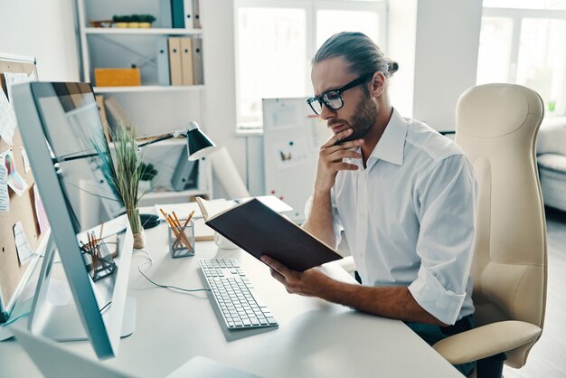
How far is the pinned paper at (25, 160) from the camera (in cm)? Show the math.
Edge pixels: (23, 147), (27, 173)
Physical size ≈ 7.0 cm
Apparent size = √((27 − 23)² + (173 − 147)²) = 26 px
Focal length ≈ 460 px
Depth = focal length × physical size ÷ apparent size = 460 × 7.0 ÷ 26 = 123.8 cm
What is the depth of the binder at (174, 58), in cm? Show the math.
Edge pixels: (173, 37), (177, 85)
Physical size ≈ 32.7 cm
Apparent size = √((177 − 173)² + (85 − 37)²) = 48 px
Depth = focal length × physical size ÷ apparent size = 460 × 32.7 ÷ 48 = 313.4 cm
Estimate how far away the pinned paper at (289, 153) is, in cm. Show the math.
Edge pixels: (274, 154), (309, 154)
Physical size ≈ 27.7 cm
Apparent size = 309 − 274 = 35 px
Depth = focal length × physical size ÷ apparent size = 460 × 27.7 ÷ 35 = 364.1 cm
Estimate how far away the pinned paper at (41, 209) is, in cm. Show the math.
Edge pixels: (34, 184), (44, 232)
Physical size ≈ 14.1 cm
Apparent size = √((44 − 34)² + (232 − 184)²) = 49 px
Depth = focal length × physical size ÷ apparent size = 460 × 14.1 ÷ 49 = 132.4 cm
